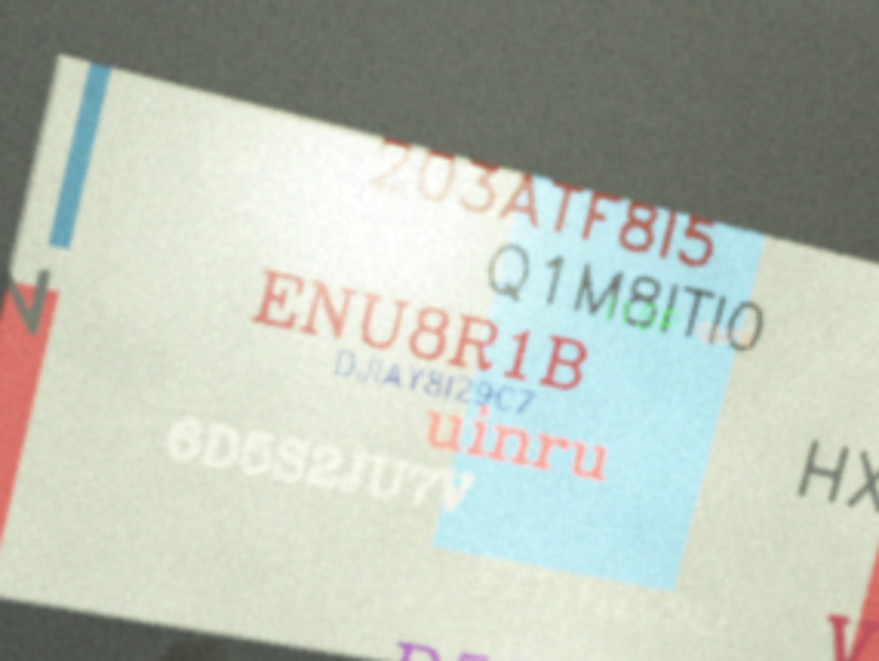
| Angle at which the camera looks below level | 80 deg |
